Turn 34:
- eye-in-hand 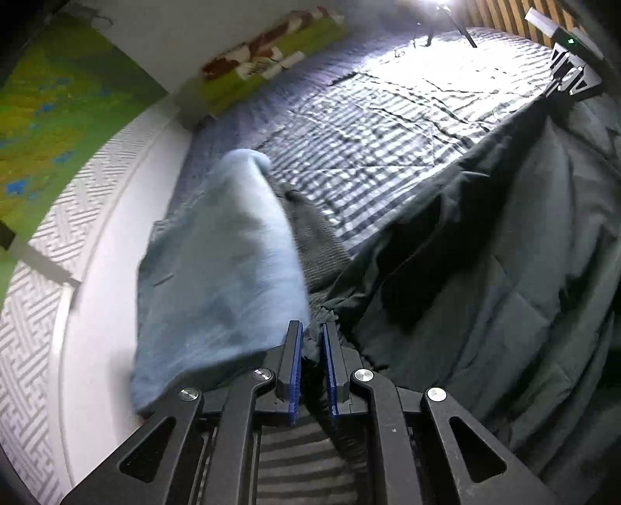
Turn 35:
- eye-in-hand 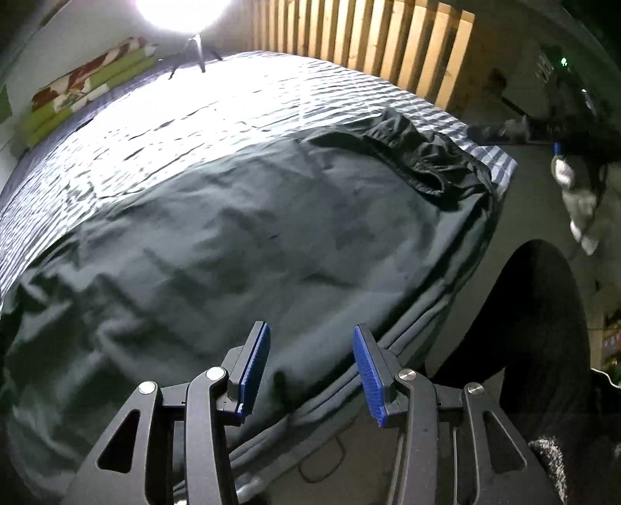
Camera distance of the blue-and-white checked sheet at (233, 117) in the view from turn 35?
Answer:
28.6 cm
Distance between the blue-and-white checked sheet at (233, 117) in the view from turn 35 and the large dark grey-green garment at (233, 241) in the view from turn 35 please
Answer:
23.2 cm
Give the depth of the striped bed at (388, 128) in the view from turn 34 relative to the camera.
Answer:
31.9 cm
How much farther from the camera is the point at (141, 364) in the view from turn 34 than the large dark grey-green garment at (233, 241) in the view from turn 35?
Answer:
3.0 cm
